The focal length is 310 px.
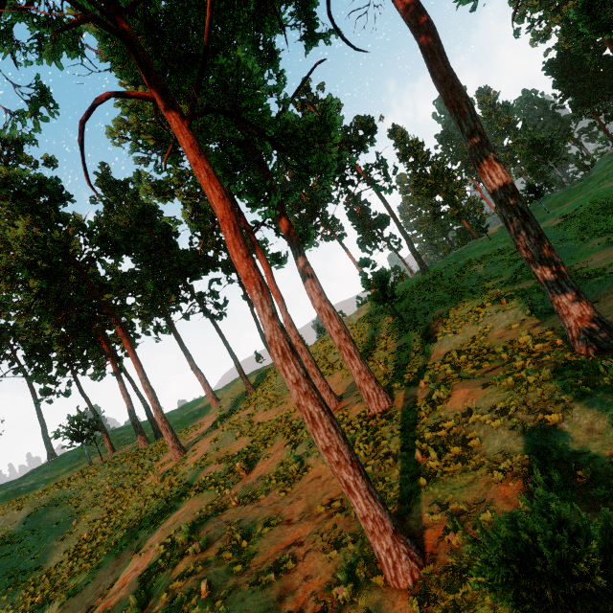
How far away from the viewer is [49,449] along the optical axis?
44.2 meters

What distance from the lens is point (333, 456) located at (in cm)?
596

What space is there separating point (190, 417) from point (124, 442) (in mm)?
9284

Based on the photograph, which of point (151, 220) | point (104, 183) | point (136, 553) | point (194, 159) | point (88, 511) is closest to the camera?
point (194, 159)

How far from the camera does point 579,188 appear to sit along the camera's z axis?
1592 inches

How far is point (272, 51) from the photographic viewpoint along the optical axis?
448 inches

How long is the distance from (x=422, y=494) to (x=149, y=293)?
24912 millimetres

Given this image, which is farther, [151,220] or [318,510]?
[151,220]

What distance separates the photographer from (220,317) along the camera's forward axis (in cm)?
3222

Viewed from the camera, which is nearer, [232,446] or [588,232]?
[232,446]

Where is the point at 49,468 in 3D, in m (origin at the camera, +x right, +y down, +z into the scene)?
(-33.82, 21.35, 40.31)

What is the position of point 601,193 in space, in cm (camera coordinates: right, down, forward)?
(2790, -1063, 2894)

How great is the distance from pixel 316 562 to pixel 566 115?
10186 cm

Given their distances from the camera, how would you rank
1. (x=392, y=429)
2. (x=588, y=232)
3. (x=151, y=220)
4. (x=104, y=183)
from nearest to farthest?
1. (x=392, y=429)
2. (x=588, y=232)
3. (x=151, y=220)
4. (x=104, y=183)

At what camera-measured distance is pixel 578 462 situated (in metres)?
5.57

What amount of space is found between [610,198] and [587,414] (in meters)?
29.0

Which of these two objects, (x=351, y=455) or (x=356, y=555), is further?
(x=356, y=555)

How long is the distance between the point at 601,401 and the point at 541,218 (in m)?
37.6

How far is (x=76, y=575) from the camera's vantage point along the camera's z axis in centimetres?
1446

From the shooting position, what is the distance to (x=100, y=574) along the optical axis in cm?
1379

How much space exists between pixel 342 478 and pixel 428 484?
9.58 ft

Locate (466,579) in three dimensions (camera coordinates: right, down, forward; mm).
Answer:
(2544, 4335, 4859)

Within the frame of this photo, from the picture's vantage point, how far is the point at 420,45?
9156 millimetres
